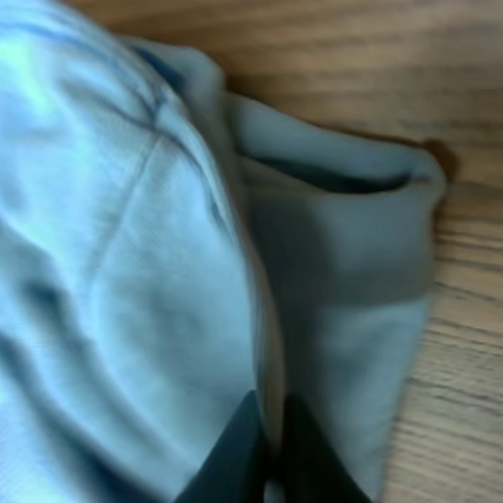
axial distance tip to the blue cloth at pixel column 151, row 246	6 centimeters
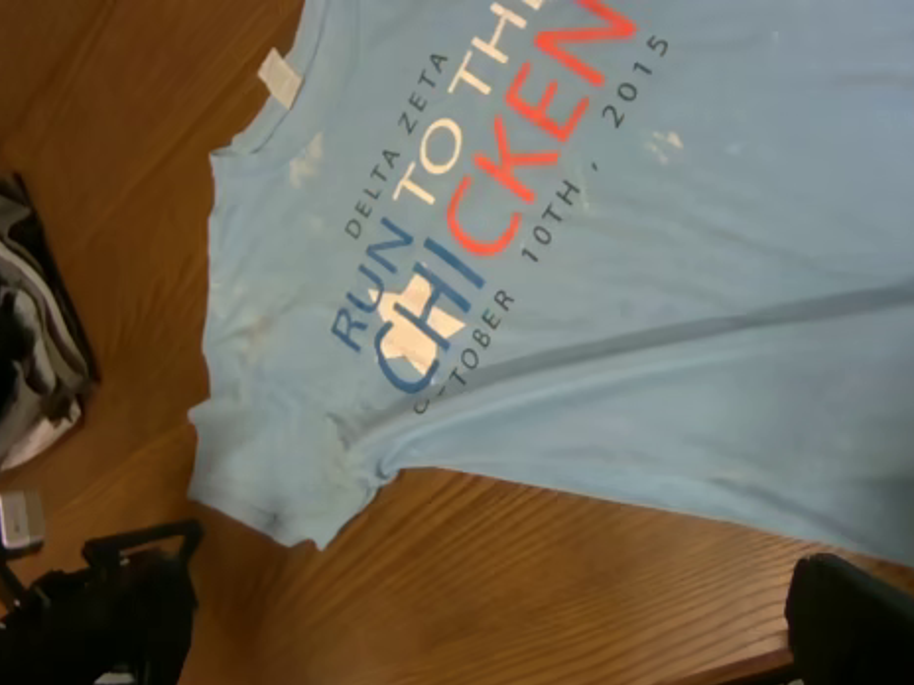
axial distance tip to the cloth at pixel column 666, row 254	32 centimeters
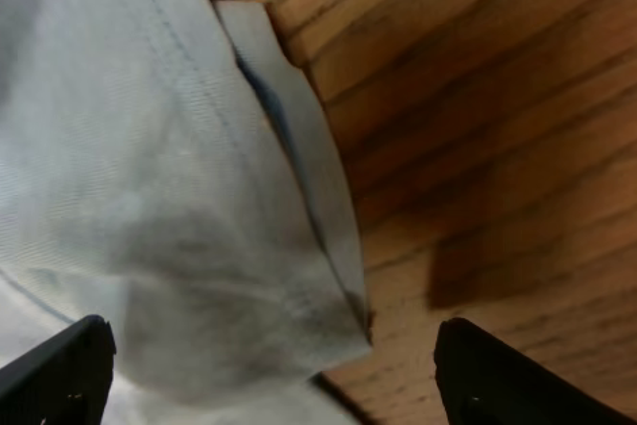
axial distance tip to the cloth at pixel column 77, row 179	3 centimeters
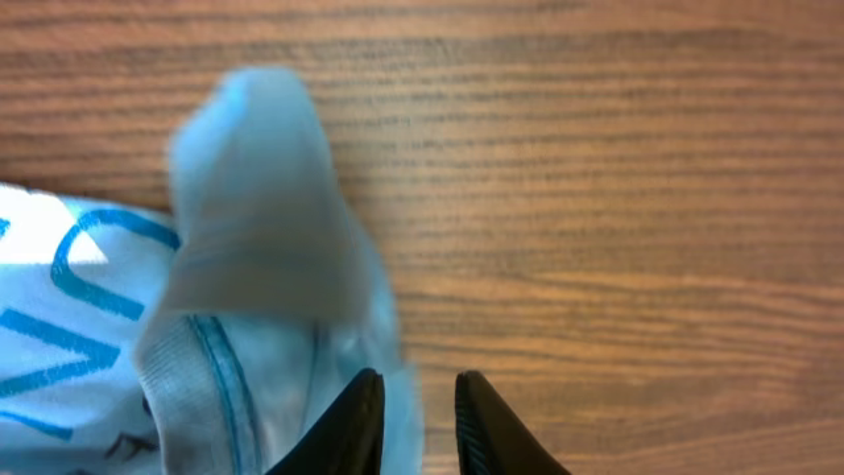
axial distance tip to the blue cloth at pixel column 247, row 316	6 centimeters
